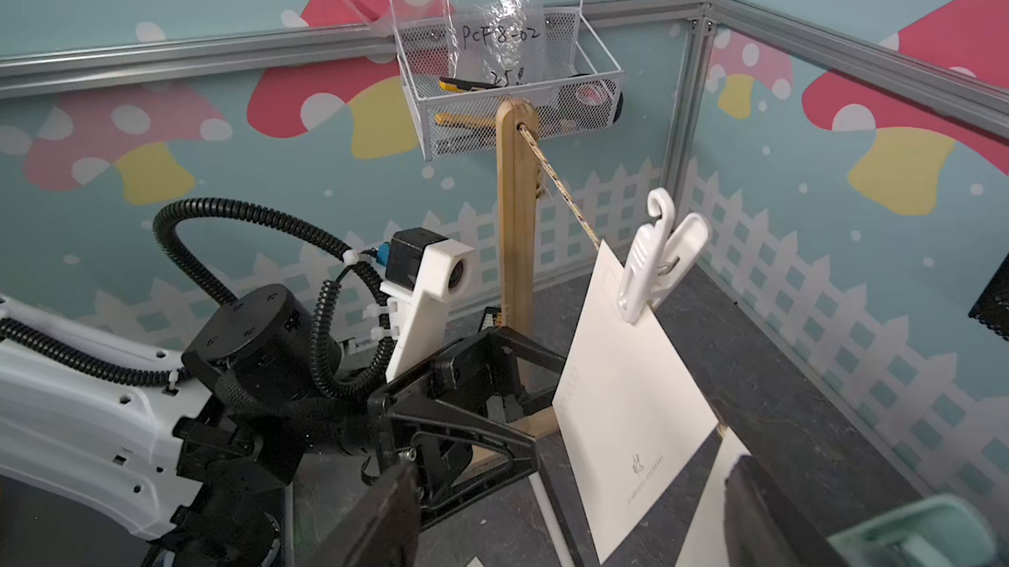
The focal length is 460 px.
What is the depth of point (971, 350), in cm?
53.2
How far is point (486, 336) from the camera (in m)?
0.339
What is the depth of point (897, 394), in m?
0.620
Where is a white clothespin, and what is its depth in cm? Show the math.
Pixel: (665, 253)
Endpoints: (630, 250), (688, 270)
Apparent size = √((688 - 630)² + (270 - 250)²) = 61 px
True size ≈ 2.6 cm
Depth = focal length · true size / apparent size = 460 · 2.6 / 61 = 19.6 cm
